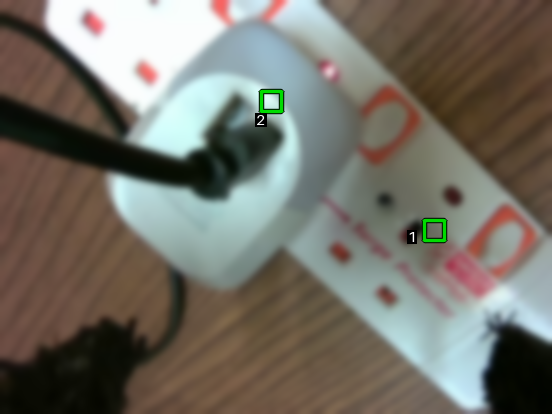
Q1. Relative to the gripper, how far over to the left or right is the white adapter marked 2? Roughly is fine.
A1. Just about 1cm left.

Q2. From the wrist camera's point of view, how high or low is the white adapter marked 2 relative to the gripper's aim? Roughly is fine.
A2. About 6cm up.

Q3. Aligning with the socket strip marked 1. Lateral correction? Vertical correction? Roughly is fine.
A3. It needs 4cm right and 1cm up.

